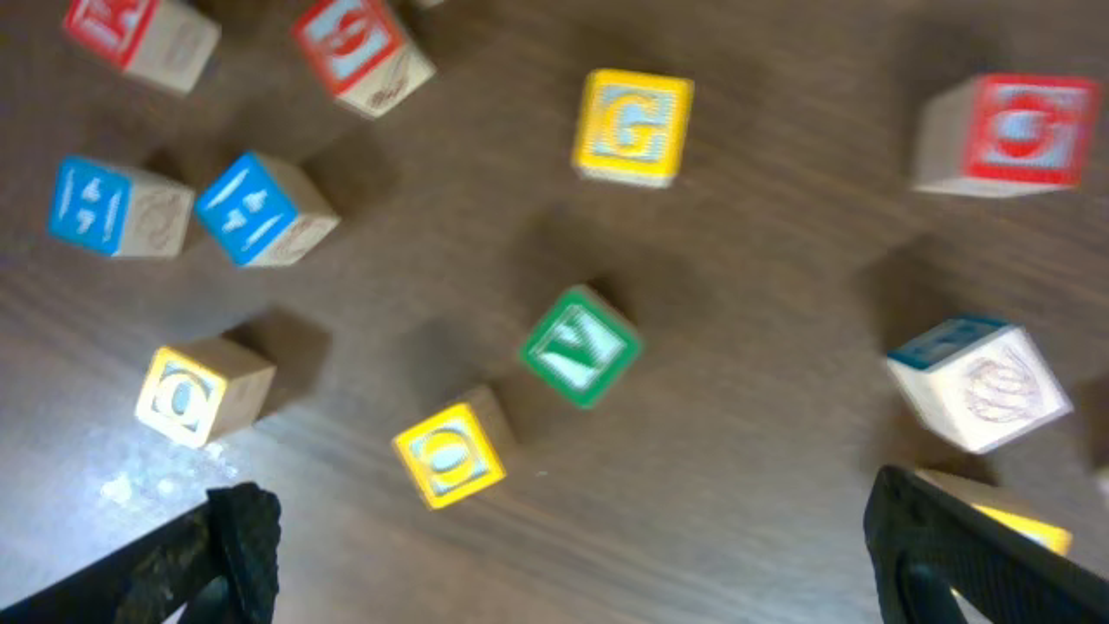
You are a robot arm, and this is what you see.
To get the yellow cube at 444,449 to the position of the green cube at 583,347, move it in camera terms 4.8 cm right, 3.7 cm up and 1.0 cm back.
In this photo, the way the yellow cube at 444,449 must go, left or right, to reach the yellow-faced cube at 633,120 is right.
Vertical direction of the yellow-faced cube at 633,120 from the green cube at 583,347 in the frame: up
